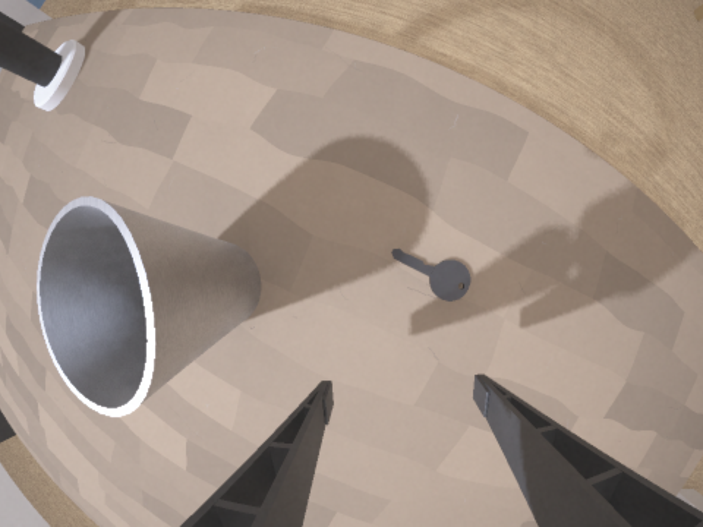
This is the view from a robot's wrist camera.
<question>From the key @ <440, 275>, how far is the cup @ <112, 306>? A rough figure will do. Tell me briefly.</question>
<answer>The 3D distance between the key @ <440, 275> and the cup @ <112, 306> comes to 18 centimeters.</answer>
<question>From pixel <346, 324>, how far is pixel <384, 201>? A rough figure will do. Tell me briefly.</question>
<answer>The 3D distance between pixel <346, 324> and pixel <384, 201> comes to 8 centimeters.</answer>
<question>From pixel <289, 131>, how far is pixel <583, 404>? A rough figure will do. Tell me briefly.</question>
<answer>The 3D distance between pixel <289, 131> and pixel <583, 404> comes to 28 centimeters.</answer>
